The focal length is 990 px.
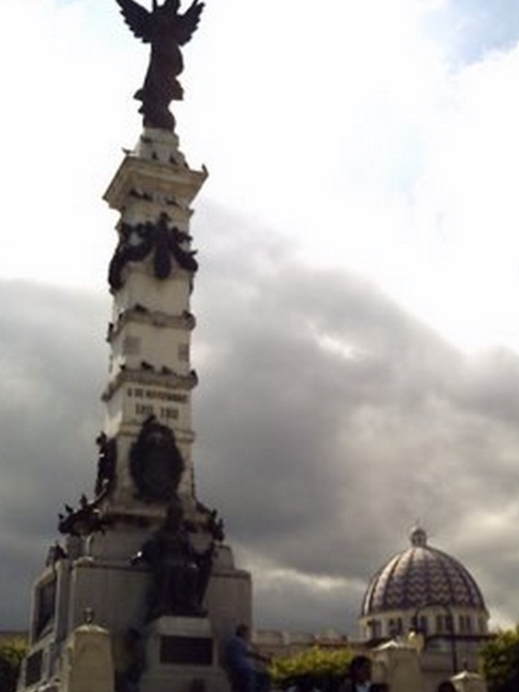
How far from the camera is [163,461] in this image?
110 feet

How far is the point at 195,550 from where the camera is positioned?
103ft

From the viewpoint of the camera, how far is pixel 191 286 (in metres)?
37.3

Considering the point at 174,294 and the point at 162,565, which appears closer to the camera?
the point at 162,565

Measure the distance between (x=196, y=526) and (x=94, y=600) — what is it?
464 centimetres

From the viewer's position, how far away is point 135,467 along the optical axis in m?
33.0

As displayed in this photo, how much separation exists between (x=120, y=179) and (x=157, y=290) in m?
5.19

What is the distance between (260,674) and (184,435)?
8.81 m

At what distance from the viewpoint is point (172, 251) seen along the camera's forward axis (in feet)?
122

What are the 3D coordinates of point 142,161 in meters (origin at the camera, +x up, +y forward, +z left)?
(7.13, 38.12, 4.51)

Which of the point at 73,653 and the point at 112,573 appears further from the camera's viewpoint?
the point at 112,573

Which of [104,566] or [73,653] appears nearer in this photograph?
[73,653]

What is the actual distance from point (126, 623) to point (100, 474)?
18.9 ft

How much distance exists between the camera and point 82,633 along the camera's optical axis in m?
22.6

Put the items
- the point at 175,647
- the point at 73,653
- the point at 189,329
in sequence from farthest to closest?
1. the point at 189,329
2. the point at 175,647
3. the point at 73,653

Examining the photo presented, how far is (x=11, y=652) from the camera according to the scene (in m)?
64.8

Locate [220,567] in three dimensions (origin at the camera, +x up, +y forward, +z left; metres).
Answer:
(-7.16, 32.16, 1.26)

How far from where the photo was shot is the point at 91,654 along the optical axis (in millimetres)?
22070

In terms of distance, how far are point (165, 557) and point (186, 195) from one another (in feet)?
49.6

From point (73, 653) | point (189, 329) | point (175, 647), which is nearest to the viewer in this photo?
point (73, 653)

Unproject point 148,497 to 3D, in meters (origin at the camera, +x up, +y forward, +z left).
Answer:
(-4.99, 32.68, 3.67)

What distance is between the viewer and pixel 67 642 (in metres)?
25.1

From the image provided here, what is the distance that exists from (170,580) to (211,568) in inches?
76.1
